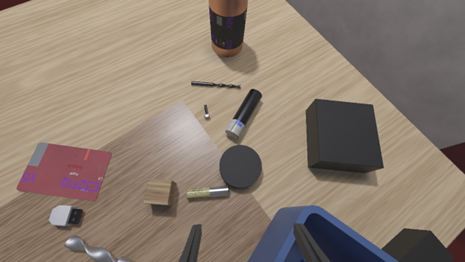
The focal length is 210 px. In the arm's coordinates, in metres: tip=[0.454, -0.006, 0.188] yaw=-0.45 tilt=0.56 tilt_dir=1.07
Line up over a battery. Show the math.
Battery: at (207, 192)
Going straight down, the gripper lands at: (234, 219)
Offset right in the image ≈ -0.028 m
Offset up in the image ≈ 0.026 m
Image right, in the arm's axes = (cos(yaw), sin(yaw)) = (cos(-0.45), sin(-0.45)) = (0.900, -0.435)
Image up, in the arm's axes = (-sin(yaw), cos(yaw)) = (0.435, 0.900)
Move = offset right × image right + offset up × image up = -0.028 × (0.900, -0.435) + 0.026 × (0.435, 0.900) = (-0.014, 0.036) m
Goal = tip + move = (0.454, -0.006) + (-0.014, 0.036) = (0.440, 0.030) m
Length of the move = √((-0.014)² + 0.036²) = 0.039 m
Already lined up (within 0.02 m)? 0.039 ≥ 0.02, so no
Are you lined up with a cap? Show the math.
Cap: at (240, 167)
Going straight down, the gripper lands at: (234, 219)
Offset right in the image ≈ 0.007 m
Offset up in the image ≈ 0.053 m
Image right, in the arm's axes = (cos(yaw), sin(yaw)) = (cos(-0.45), sin(-0.45)) = (0.900, -0.435)
Image up, in the arm's axes = (-sin(yaw), cos(yaw)) = (0.435, 0.900)
Move = offset right × image right + offset up × image up = 0.007 × (0.900, -0.435) + 0.053 × (0.435, 0.900) = (0.029, 0.045) m
Goal = tip + move = (0.454, -0.006) + (0.029, 0.045) = (0.483, 0.039) m
Length of the move = √(0.029² + 0.045²) = 0.054 m
Lined up (within 0.02 m)? 0.054 ≥ 0.02, so no
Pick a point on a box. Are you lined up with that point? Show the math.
Box: at (342, 137)
Going straight down, the gripper lands at: (234, 219)
Offset right in the image ≈ 0.117 m
Offset up in the image ≈ 0.081 m
Image right, in the arm's axes = (cos(yaw), sin(yaw)) = (cos(-0.45), sin(-0.45)) = (0.900, -0.435)
Image up, in the arm's axes = (-sin(yaw), cos(yaw)) = (0.435, 0.900)
Move = offset right × image right + offset up × image up = 0.117 × (0.900, -0.435) + 0.081 × (0.435, 0.900) = (0.141, 0.022) m
Goal = tip + move = (0.454, -0.006) + (0.141, 0.022) = (0.595, 0.016) m
Length of the move = √(0.141² + 0.022²) = 0.143 m
Lined up (within 0.02 m)? 0.143 ≥ 0.02, so no
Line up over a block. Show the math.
Block: at (160, 192)
Going straight down, the gripper lands at: (234, 219)
Offset right in the image ≈ -0.073 m
Offset up in the image ≈ 0.026 m
Image right, in the arm's axes = (cos(yaw), sin(yaw)) = (cos(-0.45), sin(-0.45)) = (0.900, -0.435)
Image up, in the arm's axes = (-sin(yaw), cos(yaw)) = (0.435, 0.900)
Move = offset right × image right + offset up × image up = -0.073 × (0.900, -0.435) + 0.026 × (0.435, 0.900) = (-0.054, 0.055) m
Goal = tip + move = (0.454, -0.006) + (-0.054, 0.055) = (0.400, 0.049) m
Length of the move = √((-0.054)² + 0.055²) = 0.077 m
Already lined up (within 0.02 m)? 0.077 ≥ 0.02, so no
